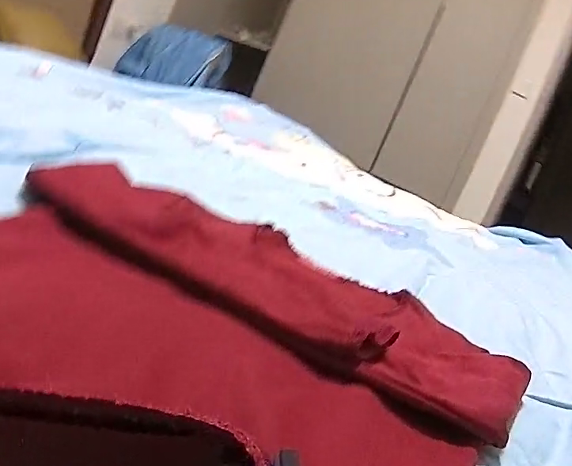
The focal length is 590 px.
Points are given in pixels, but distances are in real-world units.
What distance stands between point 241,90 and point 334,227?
3.050m

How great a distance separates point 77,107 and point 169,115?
0.484 m

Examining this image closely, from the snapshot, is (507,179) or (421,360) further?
(507,179)

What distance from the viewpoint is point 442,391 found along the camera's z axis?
0.379 m

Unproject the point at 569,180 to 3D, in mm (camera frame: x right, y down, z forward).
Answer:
(2308, -499, 4407)

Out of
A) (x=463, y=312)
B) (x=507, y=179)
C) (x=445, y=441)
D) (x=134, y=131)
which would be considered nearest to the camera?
(x=445, y=441)

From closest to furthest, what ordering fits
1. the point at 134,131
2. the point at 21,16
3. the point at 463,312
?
the point at 463,312 → the point at 134,131 → the point at 21,16

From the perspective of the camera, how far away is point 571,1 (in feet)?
9.361

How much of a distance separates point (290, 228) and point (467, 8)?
285.1 cm

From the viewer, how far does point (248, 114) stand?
1.975 meters

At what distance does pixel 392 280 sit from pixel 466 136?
104.32 inches

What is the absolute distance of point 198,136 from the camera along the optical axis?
1376 millimetres

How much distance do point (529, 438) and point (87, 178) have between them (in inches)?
18.32

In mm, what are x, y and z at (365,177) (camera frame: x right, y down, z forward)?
(242, -174, 1792)

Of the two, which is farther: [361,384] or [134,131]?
[134,131]

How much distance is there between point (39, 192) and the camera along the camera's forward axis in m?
0.511

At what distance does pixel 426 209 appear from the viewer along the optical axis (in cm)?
157.0

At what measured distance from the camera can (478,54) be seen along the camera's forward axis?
3088 millimetres

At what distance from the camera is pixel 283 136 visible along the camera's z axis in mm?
1910

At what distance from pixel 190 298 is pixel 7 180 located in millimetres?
268

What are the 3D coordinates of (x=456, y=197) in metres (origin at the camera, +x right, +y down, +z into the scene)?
(0.946, -0.214, 3.184)

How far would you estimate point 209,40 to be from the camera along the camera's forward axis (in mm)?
3204
